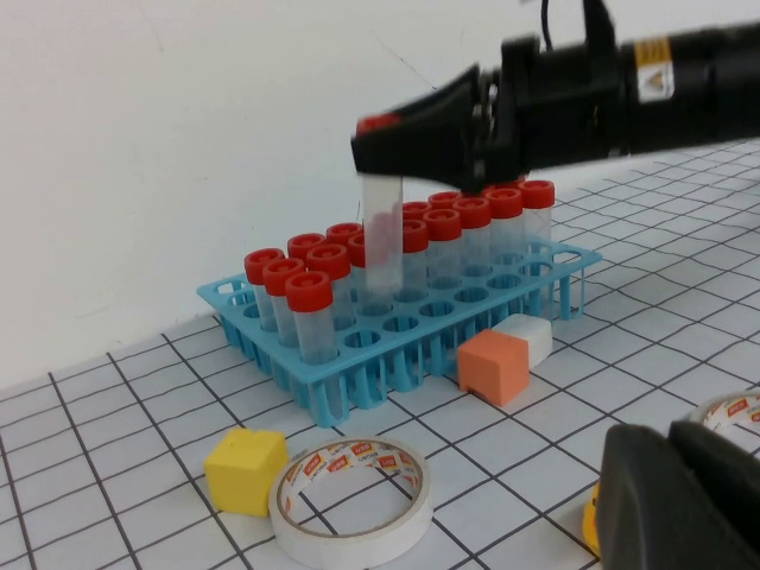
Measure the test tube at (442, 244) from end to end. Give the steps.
Actual span ≈ 6.1 cm
Edges: (442, 209), (442, 287)
Apparent span = 287 - 209 = 78 px
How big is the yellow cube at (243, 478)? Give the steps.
Actual span ≈ 4.7 cm
Edges: (239, 512), (250, 431)
Apparent span = sqrt((250 - 239)^2 + (512 - 431)^2) = 82 px
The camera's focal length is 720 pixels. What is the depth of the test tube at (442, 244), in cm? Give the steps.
Distance from the camera = focal length * actual span / apparent span = 720 * 6.1 / 78 = 56.3 cm
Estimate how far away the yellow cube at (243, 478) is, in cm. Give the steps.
Distance from the camera = focal length * actual span / apparent span = 720 * 4.7 / 82 = 41.3 cm
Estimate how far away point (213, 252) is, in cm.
68.4
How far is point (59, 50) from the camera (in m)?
0.563
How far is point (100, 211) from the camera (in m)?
0.616
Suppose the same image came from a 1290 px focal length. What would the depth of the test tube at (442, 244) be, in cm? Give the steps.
Distance from the camera = focal length * actual span / apparent span = 1290 * 6.1 / 78 = 100.9 cm
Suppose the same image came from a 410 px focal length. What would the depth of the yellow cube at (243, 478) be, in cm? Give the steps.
Distance from the camera = focal length * actual span / apparent span = 410 * 4.7 / 82 = 23.5 cm
